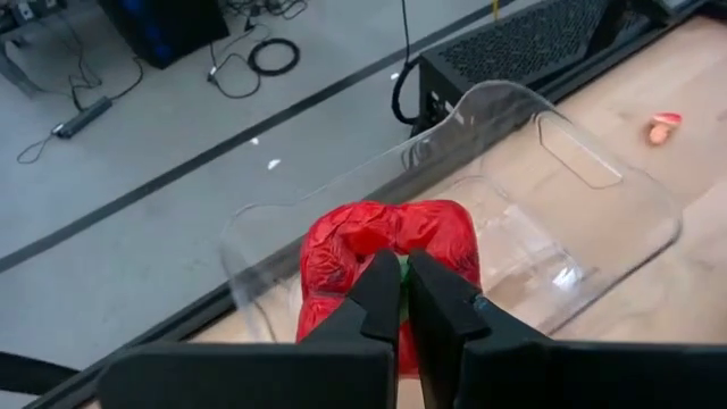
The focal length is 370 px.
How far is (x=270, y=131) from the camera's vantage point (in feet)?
5.503

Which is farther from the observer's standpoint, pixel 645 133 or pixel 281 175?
pixel 281 175

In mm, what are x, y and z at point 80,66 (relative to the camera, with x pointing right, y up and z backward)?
(-1663, 823, -2114)

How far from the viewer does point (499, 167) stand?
0.373 meters

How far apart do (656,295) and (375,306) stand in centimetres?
32.1

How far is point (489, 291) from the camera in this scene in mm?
305

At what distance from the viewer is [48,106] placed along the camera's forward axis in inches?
77.12

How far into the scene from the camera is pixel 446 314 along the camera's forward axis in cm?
6.7

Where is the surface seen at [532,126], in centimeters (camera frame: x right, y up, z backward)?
(18.0, 8.8, -39.7)

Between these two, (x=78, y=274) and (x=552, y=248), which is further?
(x=78, y=274)

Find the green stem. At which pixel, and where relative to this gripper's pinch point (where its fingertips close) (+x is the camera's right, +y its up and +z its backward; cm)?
(403, 269), offset (-0.1, 0.3, 1.5)

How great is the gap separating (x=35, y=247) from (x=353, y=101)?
1453mm

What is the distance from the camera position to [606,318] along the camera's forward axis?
0.934 ft

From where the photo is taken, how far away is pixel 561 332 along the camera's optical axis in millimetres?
283

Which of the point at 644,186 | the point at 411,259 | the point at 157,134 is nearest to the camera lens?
the point at 411,259

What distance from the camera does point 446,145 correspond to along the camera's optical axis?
0.367 metres

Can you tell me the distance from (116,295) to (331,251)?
1.502 meters

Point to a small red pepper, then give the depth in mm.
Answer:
[368,235], 122 mm

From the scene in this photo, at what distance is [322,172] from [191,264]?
23.79 inches
